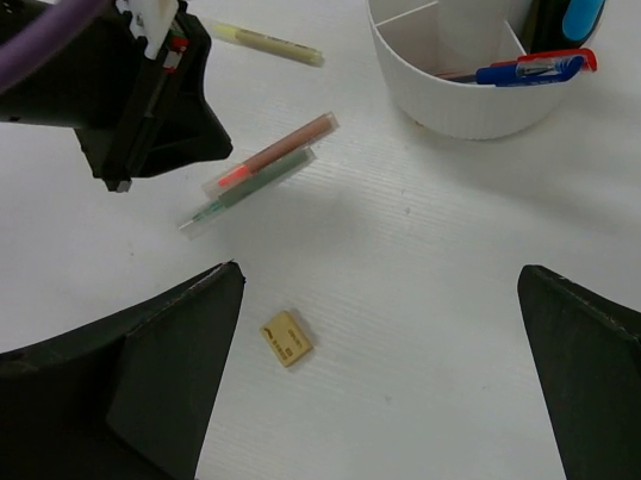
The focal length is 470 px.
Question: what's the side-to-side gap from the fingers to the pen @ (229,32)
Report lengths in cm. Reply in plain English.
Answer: For the fingers to line up with the pen @ (229,32), the hand should shift 13.4 centimeters to the left.

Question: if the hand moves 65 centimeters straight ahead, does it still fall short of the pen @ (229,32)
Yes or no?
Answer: no

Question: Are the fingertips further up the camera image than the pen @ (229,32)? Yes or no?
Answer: No.

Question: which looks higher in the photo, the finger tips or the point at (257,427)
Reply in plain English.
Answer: In the photo, the finger tips appear higher than the point at (257,427).

